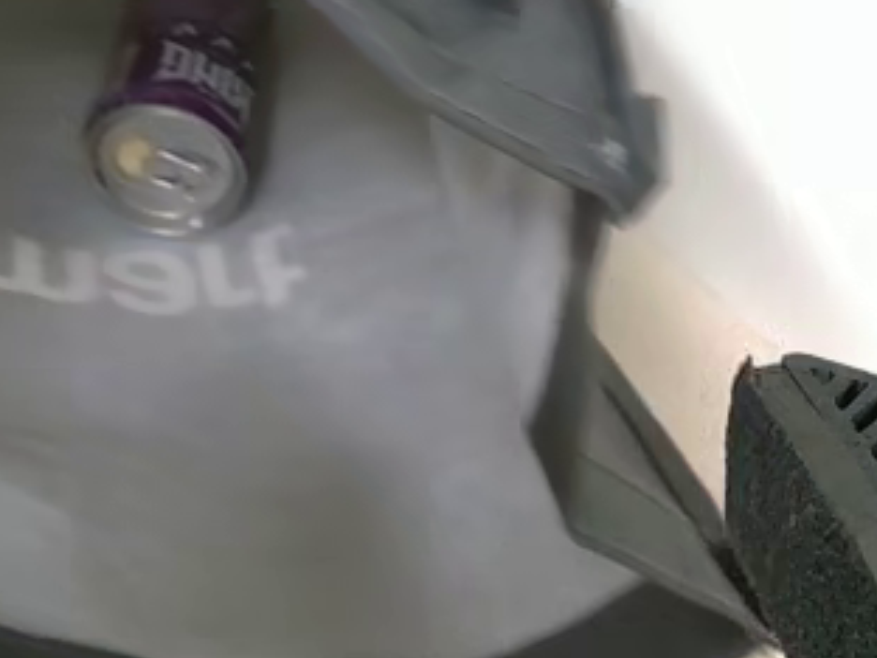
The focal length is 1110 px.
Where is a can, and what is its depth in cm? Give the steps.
Position in the image: (170, 119)
Edge pixels: (114, 72), (256, 90)
Span in the image = sqrt((256 - 114)^2 + (90 - 72)^2) = 143 px
True span ≈ 5.1 cm
Distance from the camera = focal length * true span / span in the image = 1110 * 5.1 / 143 = 39.6 cm
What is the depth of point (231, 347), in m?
0.364
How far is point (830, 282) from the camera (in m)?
0.413
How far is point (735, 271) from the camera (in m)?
0.448
